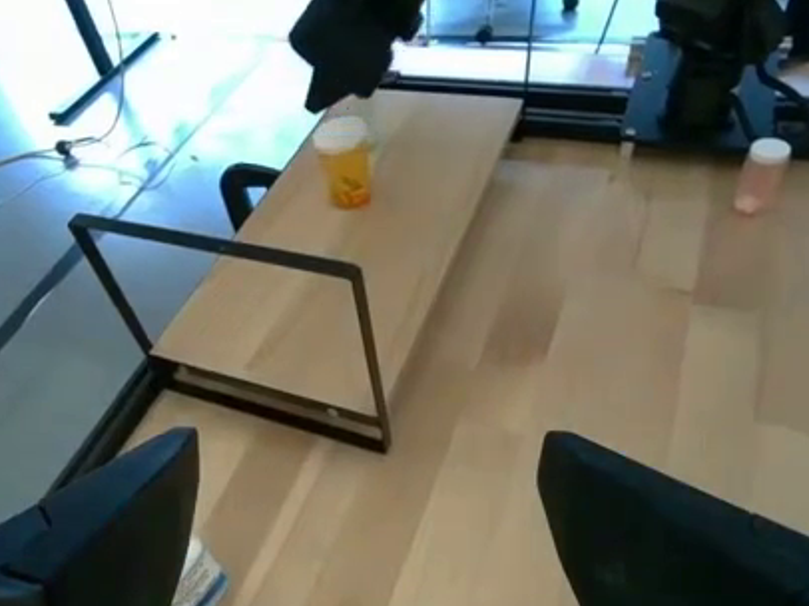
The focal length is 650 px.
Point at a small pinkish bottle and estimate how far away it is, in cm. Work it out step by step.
Pixel: (770, 150)
Edges: (747, 213), (775, 138)
Span in the image = √((775 − 747)² + (213 − 138)²) = 80 px
Physical span ≈ 6.2 cm
Depth = focal length × physical span ÷ span in the image = 650 × 6.2 ÷ 80 = 50.4 cm
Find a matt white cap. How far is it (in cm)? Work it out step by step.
Pixel: (339, 136)
Edges: (313, 134), (367, 134)
Span in the image = 367 − 313 = 54 px
Physical span ≈ 4.6 cm
Depth = focal length × physical span ÷ span in the image = 650 × 4.6 ÷ 54 = 55.4 cm
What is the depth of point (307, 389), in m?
0.462
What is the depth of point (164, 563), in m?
0.090
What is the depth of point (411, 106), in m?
0.671
